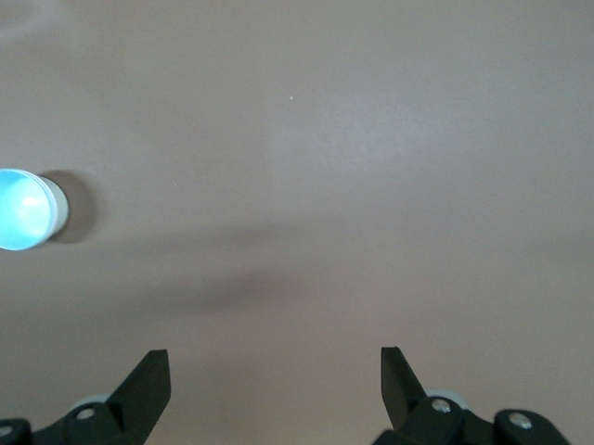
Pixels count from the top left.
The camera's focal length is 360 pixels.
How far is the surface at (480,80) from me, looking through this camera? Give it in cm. 53.5 cm
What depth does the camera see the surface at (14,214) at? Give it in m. 0.577 m
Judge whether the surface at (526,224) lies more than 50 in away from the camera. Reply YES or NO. NO
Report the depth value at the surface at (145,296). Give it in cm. 60.7 cm
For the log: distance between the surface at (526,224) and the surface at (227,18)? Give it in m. 0.562 m
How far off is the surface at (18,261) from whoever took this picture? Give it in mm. 608 mm
